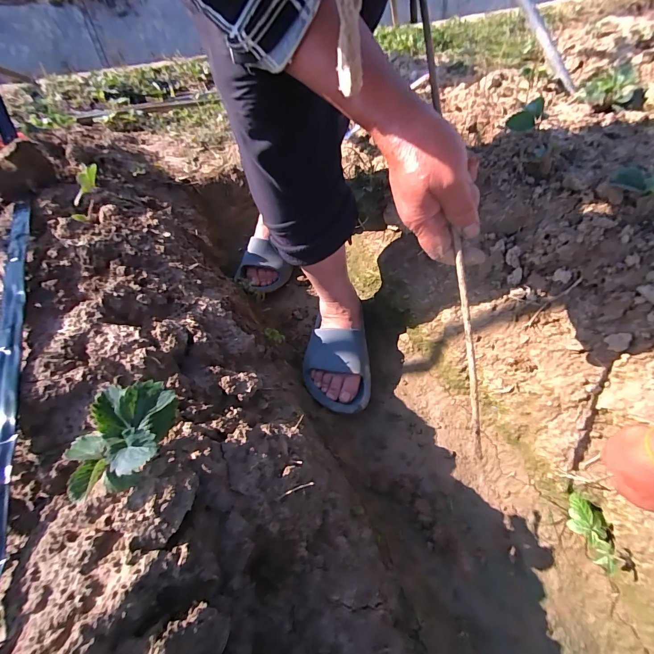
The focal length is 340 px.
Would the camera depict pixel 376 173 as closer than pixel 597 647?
No

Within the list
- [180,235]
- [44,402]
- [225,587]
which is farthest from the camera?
[180,235]

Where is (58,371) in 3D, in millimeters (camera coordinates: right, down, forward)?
(-267, 44, 336)

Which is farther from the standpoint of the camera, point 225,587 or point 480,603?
point 480,603

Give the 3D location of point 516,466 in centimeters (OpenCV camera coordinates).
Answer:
(27.0, 19.9, 48.2)

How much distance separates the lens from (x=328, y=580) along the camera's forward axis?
0.315 m

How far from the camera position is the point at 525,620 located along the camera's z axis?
410mm

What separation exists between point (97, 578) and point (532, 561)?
1.617 feet

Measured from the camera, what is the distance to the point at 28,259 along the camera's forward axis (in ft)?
1.451

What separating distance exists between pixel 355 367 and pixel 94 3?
2691 mm

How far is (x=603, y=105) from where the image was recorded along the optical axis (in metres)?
0.692

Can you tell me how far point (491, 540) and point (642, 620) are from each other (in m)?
0.155

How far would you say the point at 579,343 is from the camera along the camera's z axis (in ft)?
1.424

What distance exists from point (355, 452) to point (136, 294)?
381mm

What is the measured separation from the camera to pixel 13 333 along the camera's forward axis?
0.357 m

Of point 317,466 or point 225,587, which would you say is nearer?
point 225,587

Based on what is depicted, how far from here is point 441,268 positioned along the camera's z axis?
1.816 feet

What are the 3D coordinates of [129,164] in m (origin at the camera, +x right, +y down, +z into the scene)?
(-0.437, -0.359, 0.749)

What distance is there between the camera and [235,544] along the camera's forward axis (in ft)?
0.947

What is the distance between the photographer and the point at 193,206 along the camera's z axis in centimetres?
79.8

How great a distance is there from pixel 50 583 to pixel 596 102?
3.509 ft

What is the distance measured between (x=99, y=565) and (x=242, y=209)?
80.5 cm

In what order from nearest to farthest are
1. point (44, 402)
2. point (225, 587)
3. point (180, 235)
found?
point (225, 587)
point (44, 402)
point (180, 235)
